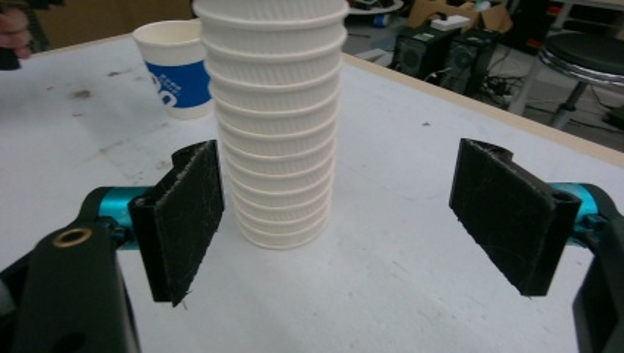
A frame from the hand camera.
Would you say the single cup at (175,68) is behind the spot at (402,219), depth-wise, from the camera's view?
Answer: yes
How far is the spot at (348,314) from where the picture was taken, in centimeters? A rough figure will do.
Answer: It's 21 centimeters away.
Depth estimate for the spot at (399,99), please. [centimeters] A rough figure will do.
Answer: That's 43 centimeters.
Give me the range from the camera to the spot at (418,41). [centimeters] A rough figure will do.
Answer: That's 154 centimeters.
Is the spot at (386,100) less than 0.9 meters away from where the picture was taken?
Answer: yes
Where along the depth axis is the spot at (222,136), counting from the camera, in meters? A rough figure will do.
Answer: 0.20 meters, roughly.
